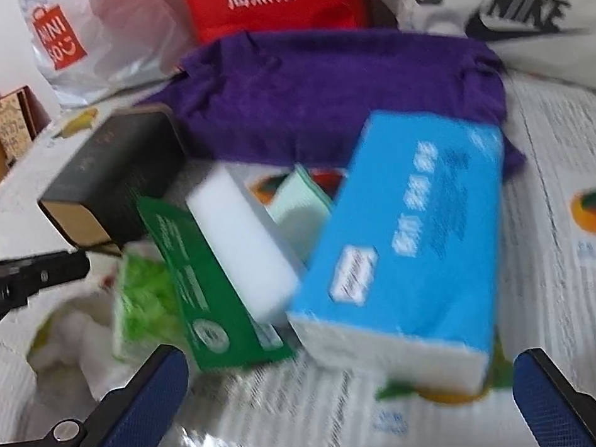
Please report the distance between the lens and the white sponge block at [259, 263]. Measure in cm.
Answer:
about 18.1 cm
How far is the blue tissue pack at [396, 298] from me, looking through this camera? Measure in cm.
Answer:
about 15.9 cm
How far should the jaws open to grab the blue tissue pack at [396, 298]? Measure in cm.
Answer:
about 8.3 cm
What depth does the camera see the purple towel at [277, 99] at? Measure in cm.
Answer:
about 37.8 cm
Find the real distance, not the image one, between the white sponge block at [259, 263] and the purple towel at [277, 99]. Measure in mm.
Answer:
about 253 mm
